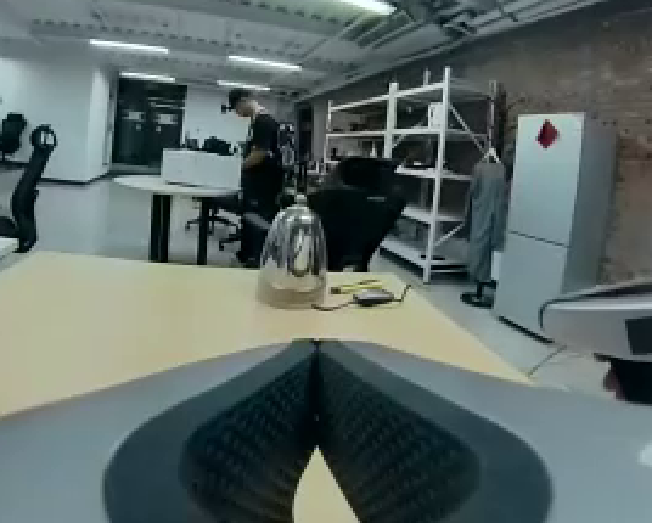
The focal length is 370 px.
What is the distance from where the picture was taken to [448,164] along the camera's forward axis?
374.0 centimetres

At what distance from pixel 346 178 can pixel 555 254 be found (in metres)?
1.63

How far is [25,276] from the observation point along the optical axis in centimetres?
68.3

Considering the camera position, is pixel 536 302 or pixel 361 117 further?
pixel 361 117

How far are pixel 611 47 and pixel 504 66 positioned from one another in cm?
109.4

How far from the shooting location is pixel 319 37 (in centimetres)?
413.8

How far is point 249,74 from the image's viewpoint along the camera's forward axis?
474.7 cm

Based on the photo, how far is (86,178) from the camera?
4715mm

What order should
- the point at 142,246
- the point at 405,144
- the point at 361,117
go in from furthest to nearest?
1. the point at 361,117
2. the point at 405,144
3. the point at 142,246

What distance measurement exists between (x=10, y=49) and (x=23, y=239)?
4.39 m

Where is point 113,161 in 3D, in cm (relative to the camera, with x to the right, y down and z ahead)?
(-304.6, -130.5, 460.2)

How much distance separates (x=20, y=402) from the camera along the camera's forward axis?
14.57 inches

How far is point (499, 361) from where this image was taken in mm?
648

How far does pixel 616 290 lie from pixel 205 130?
5.38 meters

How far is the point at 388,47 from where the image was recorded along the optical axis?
4109mm

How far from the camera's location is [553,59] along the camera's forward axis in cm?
250.8

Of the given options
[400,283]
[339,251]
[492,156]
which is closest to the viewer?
[400,283]

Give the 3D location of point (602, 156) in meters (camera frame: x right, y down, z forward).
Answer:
(1.882, -0.608, 2.089)

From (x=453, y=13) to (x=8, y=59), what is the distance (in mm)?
6078

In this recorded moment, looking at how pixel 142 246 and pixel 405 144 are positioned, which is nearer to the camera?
pixel 142 246

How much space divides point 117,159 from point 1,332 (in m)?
4.99

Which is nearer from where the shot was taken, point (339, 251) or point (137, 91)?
point (339, 251)

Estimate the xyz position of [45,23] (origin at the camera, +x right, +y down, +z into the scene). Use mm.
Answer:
(-4097, -3191, 3660)
